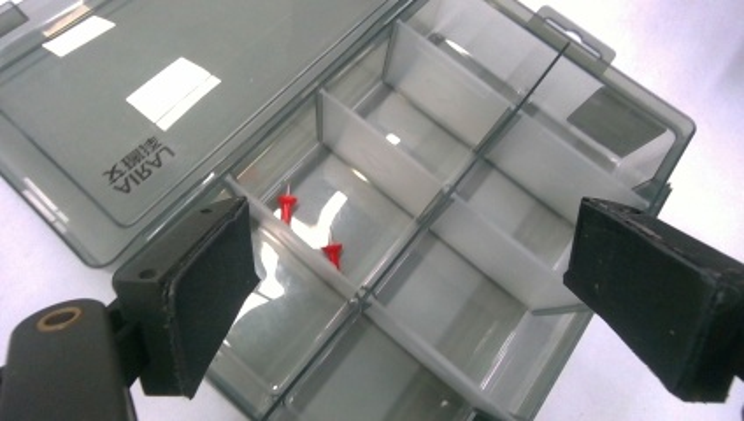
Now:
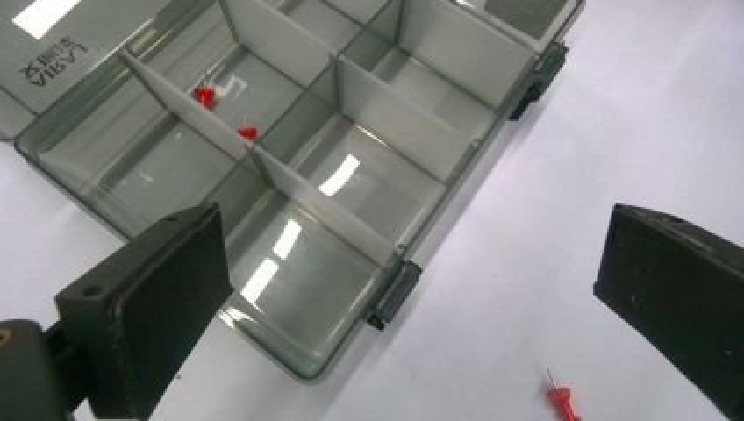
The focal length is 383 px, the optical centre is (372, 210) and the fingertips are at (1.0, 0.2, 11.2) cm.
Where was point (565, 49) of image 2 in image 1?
[669, 191]
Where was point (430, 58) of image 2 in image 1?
[513, 170]
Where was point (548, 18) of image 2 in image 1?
[638, 142]
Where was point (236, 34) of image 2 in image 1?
[321, 132]
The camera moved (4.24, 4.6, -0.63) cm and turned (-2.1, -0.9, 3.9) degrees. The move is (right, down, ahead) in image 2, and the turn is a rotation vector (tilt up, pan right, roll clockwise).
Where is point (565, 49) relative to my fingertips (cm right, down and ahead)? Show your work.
Match in image 1: (669, 191)
Lens distortion: small
Corrected for the turn = (669, 191) rotated by (2.1, 0.9, -3.9) degrees = (677, 156)
Parallax in x = 677 - 565 = 112 px
Pixels from centre = 677 - 372 = 305 px
Depth = (focal length * move right - pixels from centre * move ahead) / parallax = (383 * 4.24 - 305 * (-0.63)) / 112 = (1623.92 - (-192.15)) / 112 = 1816.07 / 112 = 16.2 cm
Right of the camera ~ 8.3 cm
Down from the camera ~ -6.9 cm
Offset = (right, down, depth) - fingertips = (8.3, -6.9, 16.2) - (1.0, 0.2, 11.2) = (7.3, -7.1, 5.0) cm
Would the fingertips close on that exact spot? no
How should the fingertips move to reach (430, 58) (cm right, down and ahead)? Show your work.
Match in image 1: (513, 170)
Lens distortion: small
Corrected for the turn = (513, 170) rotated by (2.1, 0.9, -3.9) degrees = (517, 146)
Parallax in y = 146 - 58 = 88 px
Pixels from centre = 146 - 210 = -64 px
Depth = (focal length * move down - pixels from centre * move ahead) / parallax = (383 * 4.6 - (-64) * (-0.63)) / 88 = (1761.8 - 40.32) / 88 = 1721.48 / 88 = 19.6 cm
Right of the camera = (x - centre x) * depth / focal length = (430 - 372) * 19.6 / 383 = 3.0 cm
Down from the camera = (y - centre y) * depth / focal length = (58 - 210) * 19.6 / 383 = -7.8 cm
Offset = (right, down, depth) - fingertips = (3.0, -7.8, 19.6) - (1.0, 0.2, 11.2) = (2.0, -8.0, 8.4) cm
Would the fingertips close on that exact spot? no
